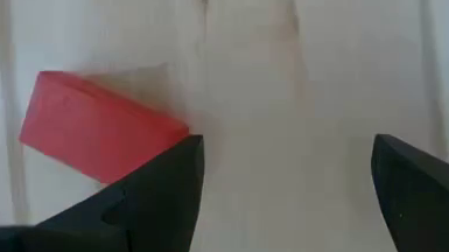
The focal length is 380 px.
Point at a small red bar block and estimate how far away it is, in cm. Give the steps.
Pixel: (90, 127)
Edges: (83, 173), (117, 94)
Size in pixels = √((117 - 83)² + (173 - 94)²) = 86 px
Physical size ≈ 3.1 cm
Depth = focal length · physical size / size in pixels = 380 · 3.1 / 86 = 13.7 cm
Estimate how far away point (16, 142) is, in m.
0.163
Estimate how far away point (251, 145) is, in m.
0.136
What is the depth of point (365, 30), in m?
0.126
